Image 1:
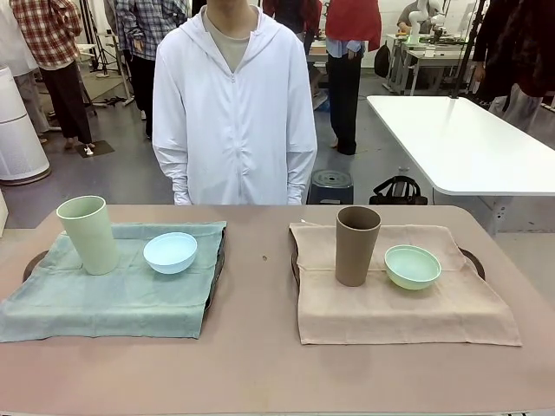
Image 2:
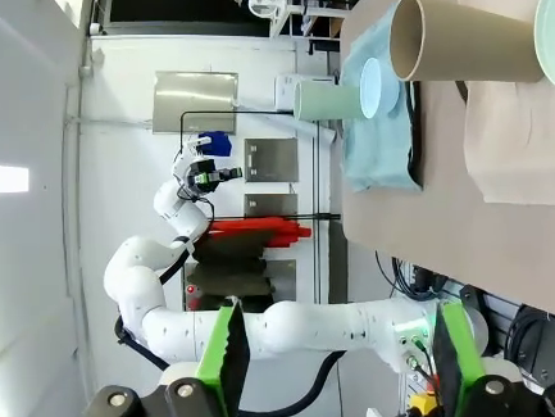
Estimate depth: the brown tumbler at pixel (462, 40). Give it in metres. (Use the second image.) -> 0.39 meters
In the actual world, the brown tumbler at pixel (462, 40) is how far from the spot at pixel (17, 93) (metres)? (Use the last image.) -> 3.34 meters
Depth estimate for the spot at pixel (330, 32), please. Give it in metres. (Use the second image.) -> 3.92 meters
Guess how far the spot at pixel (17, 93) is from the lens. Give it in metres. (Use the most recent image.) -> 2.94 meters
